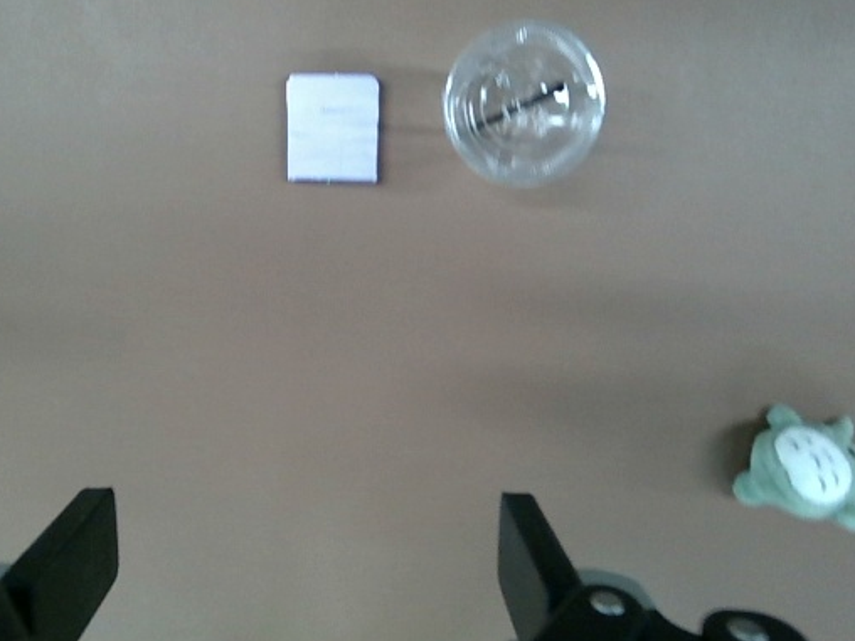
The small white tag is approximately 7.4 cm in width.
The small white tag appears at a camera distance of 53.7 cm.
